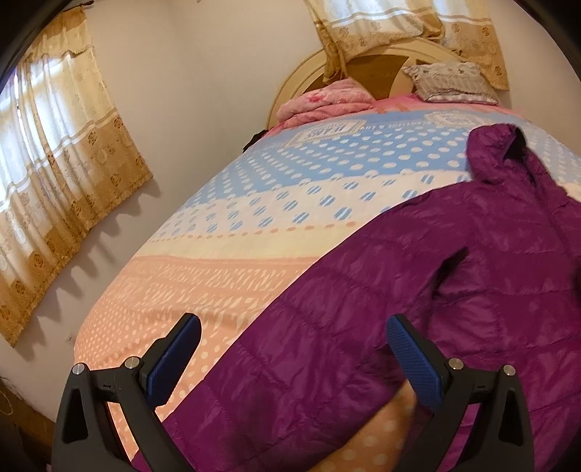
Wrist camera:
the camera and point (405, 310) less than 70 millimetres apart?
no

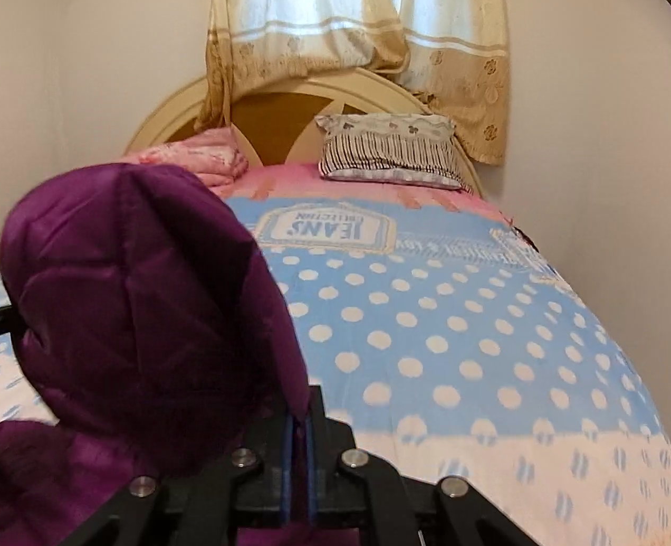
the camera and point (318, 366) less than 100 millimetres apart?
no

